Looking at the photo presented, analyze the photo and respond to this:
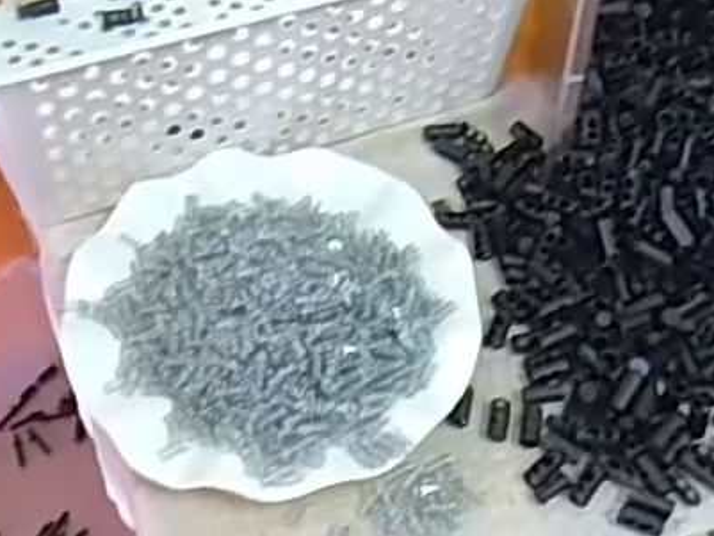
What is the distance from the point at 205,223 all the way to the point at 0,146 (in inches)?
3.94

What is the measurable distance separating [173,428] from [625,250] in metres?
0.23

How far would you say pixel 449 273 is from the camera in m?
0.47

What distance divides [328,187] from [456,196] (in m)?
0.07

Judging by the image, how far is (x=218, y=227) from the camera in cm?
47.5

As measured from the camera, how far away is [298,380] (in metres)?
0.42

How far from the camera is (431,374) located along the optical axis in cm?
43.9

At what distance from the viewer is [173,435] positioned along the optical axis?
417 mm

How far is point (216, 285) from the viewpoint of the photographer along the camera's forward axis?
43.2 cm

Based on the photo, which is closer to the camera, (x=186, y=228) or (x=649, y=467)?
(x=649, y=467)

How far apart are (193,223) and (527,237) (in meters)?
0.16

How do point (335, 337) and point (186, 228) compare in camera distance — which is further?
point (186, 228)

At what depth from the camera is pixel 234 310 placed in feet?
1.40

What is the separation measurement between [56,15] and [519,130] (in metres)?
0.28

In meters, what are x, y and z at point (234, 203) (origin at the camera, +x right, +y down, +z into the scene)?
(-0.061, -0.032, 0.495)

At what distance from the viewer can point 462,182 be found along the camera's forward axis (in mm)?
530

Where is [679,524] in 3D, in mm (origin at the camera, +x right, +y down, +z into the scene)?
(135, 108, 422)

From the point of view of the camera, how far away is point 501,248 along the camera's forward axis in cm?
49.6

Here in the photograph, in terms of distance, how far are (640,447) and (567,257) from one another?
97 mm

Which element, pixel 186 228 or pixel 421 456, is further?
pixel 186 228

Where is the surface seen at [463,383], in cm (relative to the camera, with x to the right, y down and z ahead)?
(4.6, 5.1, 43.7)
